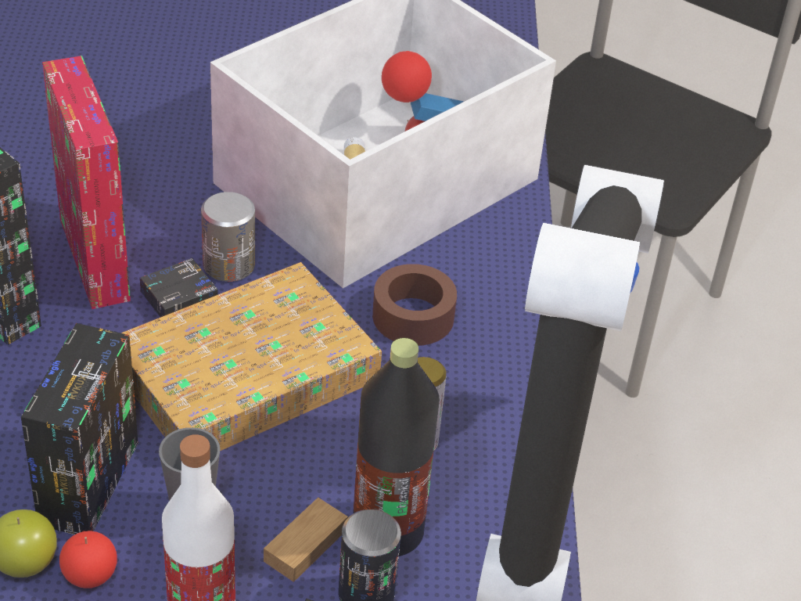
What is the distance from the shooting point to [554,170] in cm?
293.0

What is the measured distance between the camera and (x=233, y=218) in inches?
83.37

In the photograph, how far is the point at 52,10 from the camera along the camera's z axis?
104.57 inches

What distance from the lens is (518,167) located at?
2341 mm

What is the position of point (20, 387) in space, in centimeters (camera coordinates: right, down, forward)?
(-49.5, 11.4, 201.4)

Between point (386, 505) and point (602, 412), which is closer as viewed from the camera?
point (386, 505)

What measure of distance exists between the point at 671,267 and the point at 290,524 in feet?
5.894

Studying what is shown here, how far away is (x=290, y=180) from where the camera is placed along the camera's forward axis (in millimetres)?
2170

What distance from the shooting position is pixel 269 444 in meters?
1.970

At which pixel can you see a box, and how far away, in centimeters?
(249, 358), 200.2 centimeters

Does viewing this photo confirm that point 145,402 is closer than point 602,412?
Yes

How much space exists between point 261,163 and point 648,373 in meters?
1.269

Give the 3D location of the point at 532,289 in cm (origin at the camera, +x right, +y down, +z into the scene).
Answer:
(11.8, -0.9, 137.9)

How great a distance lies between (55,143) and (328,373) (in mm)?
505

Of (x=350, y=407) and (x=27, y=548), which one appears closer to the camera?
(x=27, y=548)

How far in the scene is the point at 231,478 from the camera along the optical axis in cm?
192.5

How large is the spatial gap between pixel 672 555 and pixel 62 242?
1299 mm

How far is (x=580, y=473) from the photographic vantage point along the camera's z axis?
299.0cm
